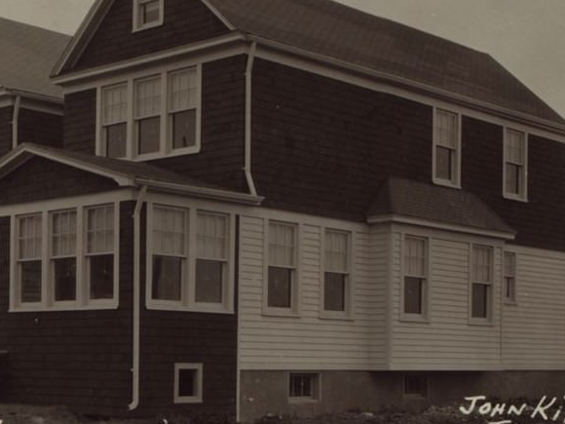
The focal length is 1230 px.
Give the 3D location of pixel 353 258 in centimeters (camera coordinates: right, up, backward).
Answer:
(151, -100, -2624)

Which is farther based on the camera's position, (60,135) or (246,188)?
(60,135)

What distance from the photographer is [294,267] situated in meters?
24.9

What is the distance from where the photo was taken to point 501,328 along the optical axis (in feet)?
96.7

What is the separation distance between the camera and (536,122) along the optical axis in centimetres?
3200

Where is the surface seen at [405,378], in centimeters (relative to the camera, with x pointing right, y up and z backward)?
(276, -374, -2768)

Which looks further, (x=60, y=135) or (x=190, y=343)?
(x=60, y=135)

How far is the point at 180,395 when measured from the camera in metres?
22.3

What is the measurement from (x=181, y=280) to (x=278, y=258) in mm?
2751

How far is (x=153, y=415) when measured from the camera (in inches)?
847

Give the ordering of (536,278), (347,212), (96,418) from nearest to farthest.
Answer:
(96,418) → (347,212) → (536,278)

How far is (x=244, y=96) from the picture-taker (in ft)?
77.8

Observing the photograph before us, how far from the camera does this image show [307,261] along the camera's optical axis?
25137mm

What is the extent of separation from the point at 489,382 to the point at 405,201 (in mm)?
5632

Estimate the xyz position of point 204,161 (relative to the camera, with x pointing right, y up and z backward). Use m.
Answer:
(-1.55, 1.00, -24.25)

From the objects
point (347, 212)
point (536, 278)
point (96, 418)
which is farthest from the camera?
point (536, 278)

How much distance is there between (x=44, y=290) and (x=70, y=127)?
535 centimetres

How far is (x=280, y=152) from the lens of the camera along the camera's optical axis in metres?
24.5

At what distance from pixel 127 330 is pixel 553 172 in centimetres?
1563

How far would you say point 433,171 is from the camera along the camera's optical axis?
28.8 meters

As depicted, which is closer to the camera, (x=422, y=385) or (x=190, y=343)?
(x=190, y=343)

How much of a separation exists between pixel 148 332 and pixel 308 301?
15.1 feet

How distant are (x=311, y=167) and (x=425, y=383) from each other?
6.21 m
